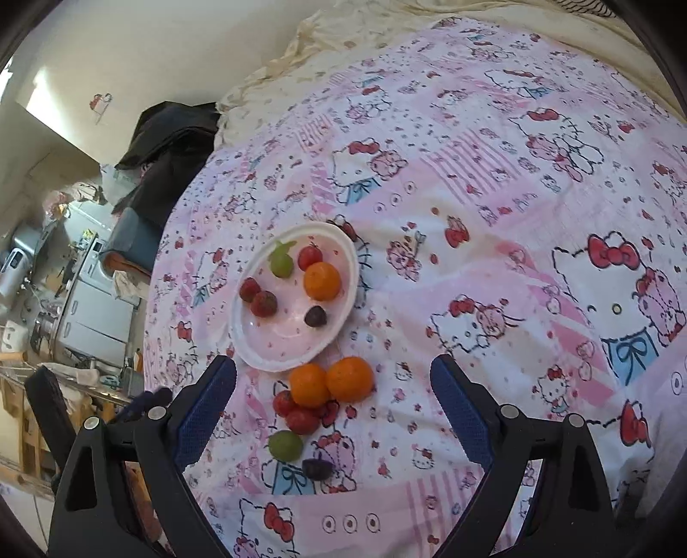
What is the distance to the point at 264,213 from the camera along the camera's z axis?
447mm

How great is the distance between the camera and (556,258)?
0.547ft

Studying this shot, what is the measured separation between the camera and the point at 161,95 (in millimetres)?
1000

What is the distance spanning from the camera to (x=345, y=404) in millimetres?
234

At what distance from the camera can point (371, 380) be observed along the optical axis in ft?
0.730

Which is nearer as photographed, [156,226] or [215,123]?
[156,226]

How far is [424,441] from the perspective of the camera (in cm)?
17.2

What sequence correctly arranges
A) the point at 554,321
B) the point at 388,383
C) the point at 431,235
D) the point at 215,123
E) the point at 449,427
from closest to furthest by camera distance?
the point at 554,321, the point at 449,427, the point at 388,383, the point at 431,235, the point at 215,123

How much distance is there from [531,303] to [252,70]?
1679 mm

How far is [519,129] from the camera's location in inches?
8.55

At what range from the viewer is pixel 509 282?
183 mm

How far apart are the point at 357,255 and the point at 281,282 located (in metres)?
0.119

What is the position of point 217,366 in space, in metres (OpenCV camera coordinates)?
(-0.046, 0.032, 0.094)

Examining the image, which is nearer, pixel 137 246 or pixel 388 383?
pixel 388 383

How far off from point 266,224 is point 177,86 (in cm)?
144.1

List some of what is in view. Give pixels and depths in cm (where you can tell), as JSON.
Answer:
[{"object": "white plate", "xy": [343, 296]}, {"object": "bedspread", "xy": [493, 206], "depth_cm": 21.0}]

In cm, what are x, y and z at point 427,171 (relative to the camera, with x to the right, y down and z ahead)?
(10.9, -13.3, 27.3)

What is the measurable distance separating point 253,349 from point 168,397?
0.139 metres
